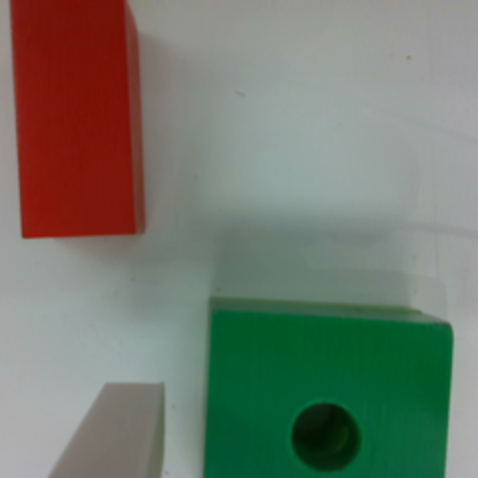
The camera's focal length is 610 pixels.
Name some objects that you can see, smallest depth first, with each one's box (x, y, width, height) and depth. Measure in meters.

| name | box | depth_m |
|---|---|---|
| red block | [12, 0, 133, 237] | 0.149 |
| green block | [205, 299, 247, 179] | 0.154 |

